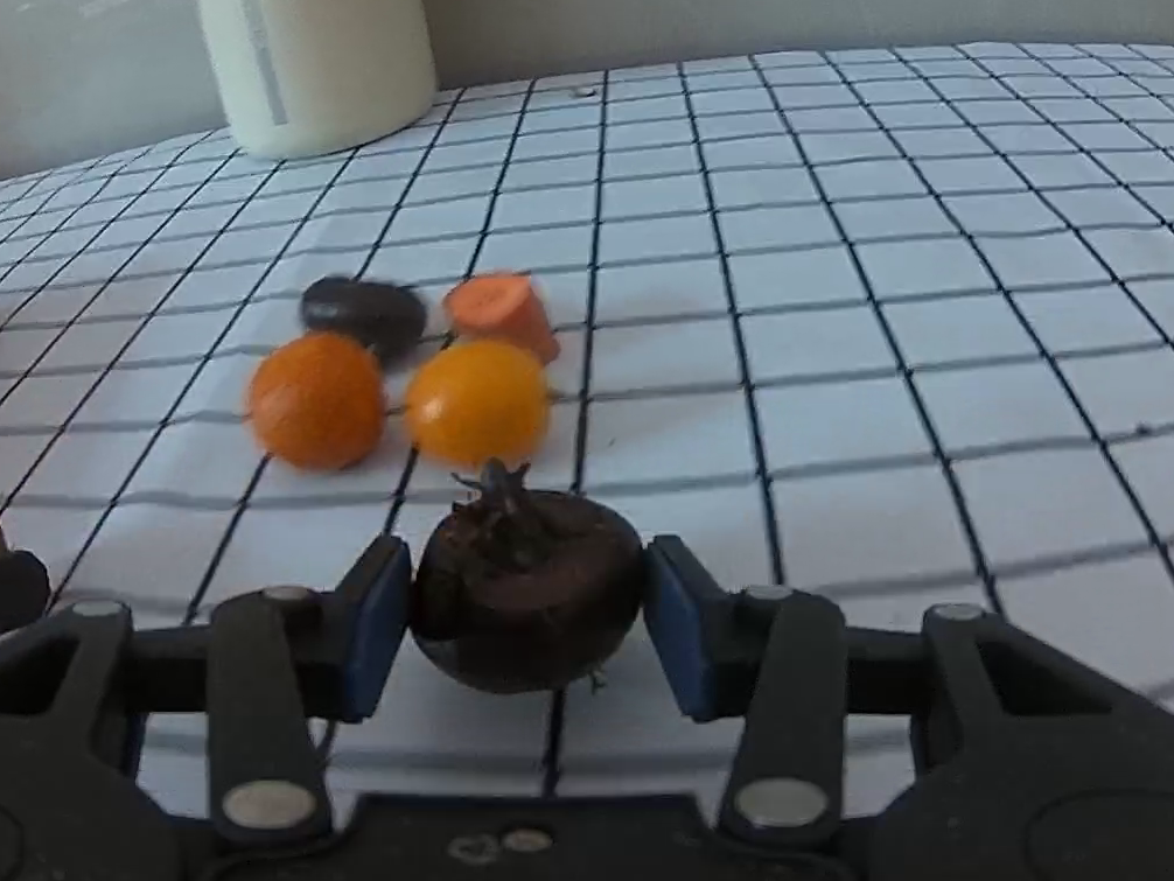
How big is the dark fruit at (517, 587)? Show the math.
True span ≈ 3.4 cm
Edges: (426, 545), (624, 636)
Apparent span = √((624 − 426)² + (636 − 545)²) = 218 px
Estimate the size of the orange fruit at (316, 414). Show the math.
True span ≈ 3.7 cm
Edges: (316, 333), (316, 469)
Apparent span = 469 − 333 = 136 px
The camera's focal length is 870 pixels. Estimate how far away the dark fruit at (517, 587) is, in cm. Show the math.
Distance from the camera = focal length × true span ÷ apparent span = 870 × 3.4 ÷ 218 = 13.6 cm
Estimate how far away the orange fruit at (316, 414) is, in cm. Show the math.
Distance from the camera = focal length × true span ÷ apparent span = 870 × 3.7 ÷ 136 = 23.7 cm
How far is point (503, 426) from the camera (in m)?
0.215
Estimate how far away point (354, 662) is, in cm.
9.6
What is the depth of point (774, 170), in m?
0.364
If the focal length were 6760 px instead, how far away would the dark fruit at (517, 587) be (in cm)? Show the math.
Distance from the camera = focal length × true span ÷ apparent span = 6760 × 3.4 ÷ 218 = 105.4 cm
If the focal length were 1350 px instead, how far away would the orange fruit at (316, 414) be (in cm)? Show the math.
Distance from the camera = focal length × true span ÷ apparent span = 1350 × 3.7 ÷ 136 = 36.7 cm
